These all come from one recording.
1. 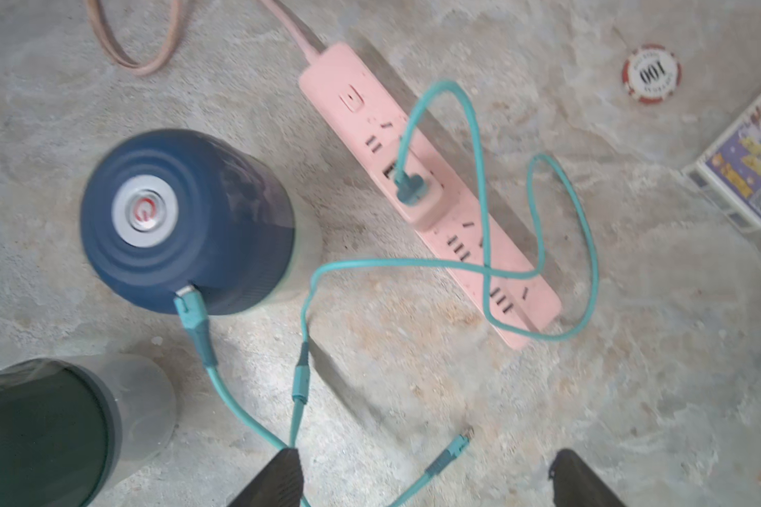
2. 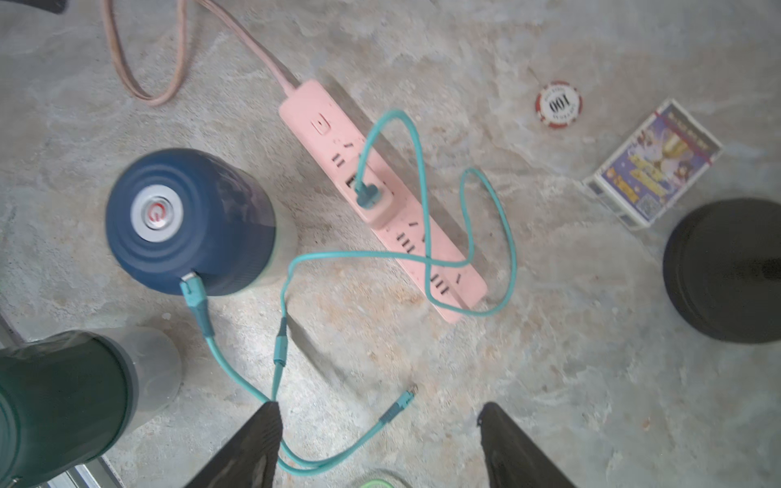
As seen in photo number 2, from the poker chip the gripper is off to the left.
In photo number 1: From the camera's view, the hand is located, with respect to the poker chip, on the left.
